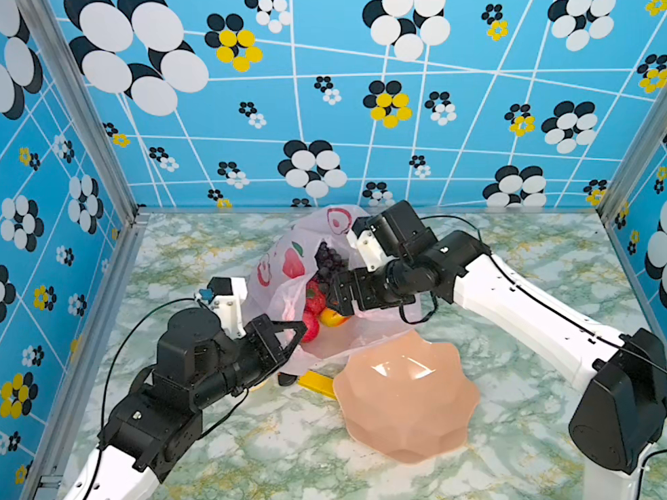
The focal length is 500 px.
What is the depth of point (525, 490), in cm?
82.4
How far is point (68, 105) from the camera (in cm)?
99.9
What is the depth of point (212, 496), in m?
0.823
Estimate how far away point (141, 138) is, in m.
1.110
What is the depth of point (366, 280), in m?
0.753
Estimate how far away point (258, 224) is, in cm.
120.5
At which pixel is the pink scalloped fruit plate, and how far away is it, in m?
(410, 397), 0.927 m
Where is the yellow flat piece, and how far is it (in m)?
(317, 382), 0.937 m
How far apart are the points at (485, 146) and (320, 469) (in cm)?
77.1
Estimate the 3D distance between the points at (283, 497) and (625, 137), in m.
1.023
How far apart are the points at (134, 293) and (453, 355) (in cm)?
68.1
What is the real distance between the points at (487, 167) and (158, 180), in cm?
78.7
